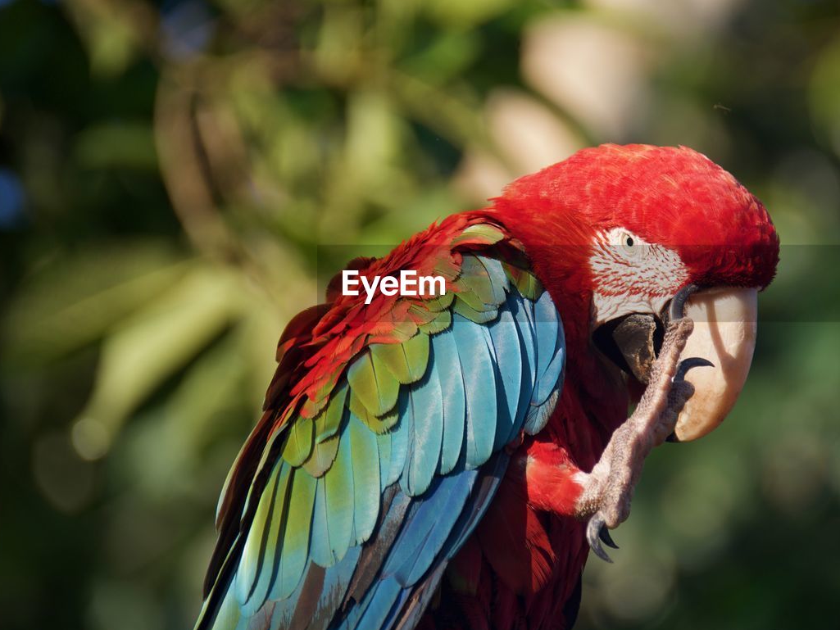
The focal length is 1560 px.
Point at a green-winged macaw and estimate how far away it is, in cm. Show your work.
Location: (493, 401)
Opposite edges: (200, 627), (745, 191)
Size in pixels = sqrt((745 - 200)^2 + (627 - 191)^2) = 698 px
Actual size ≈ 35.0 cm
Depth = focal length * actual size / size in pixels = 1560 * 35.0 / 698 = 78.2 cm
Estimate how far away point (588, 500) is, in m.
0.739
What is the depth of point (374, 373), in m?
0.788
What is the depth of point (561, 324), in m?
0.792
